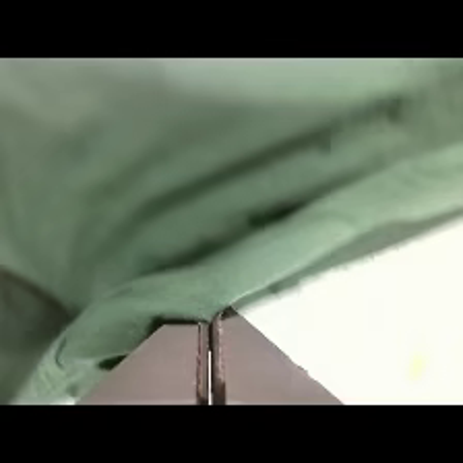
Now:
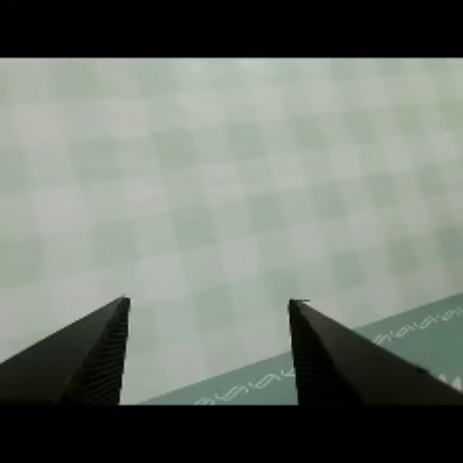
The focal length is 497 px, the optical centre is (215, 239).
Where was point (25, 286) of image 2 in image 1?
out of view
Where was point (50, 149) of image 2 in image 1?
out of view
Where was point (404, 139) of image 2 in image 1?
out of view
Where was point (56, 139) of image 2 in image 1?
out of view
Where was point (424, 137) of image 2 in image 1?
out of view
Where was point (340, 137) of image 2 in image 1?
out of view
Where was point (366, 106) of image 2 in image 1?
out of view
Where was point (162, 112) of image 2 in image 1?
out of view
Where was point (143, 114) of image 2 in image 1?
out of view
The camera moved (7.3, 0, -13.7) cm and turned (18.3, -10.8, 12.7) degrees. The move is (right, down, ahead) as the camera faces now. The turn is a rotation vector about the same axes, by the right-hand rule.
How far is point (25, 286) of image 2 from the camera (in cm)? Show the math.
Match in image 1: out of view, so can't triangulate
Depth by eye ≈ 39.7 cm
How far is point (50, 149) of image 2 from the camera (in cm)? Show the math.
Match in image 1: out of view, so can't triangulate
Depth by eye ≈ 42.5 cm
